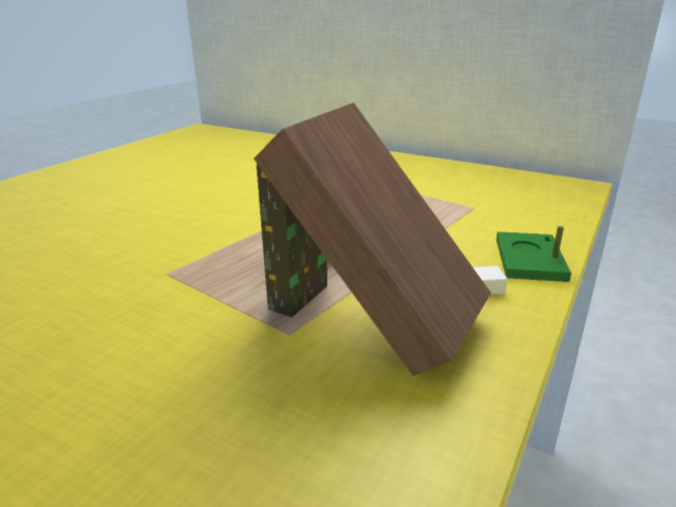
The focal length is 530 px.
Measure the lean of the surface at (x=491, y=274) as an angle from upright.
89°.

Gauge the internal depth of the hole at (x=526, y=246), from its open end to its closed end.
0.4 cm.

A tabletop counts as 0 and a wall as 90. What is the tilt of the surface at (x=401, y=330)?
90°.

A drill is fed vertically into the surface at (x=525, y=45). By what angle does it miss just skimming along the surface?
0°.

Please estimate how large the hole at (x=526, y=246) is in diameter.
3.6 cm.

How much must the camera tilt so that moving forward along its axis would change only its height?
63°.

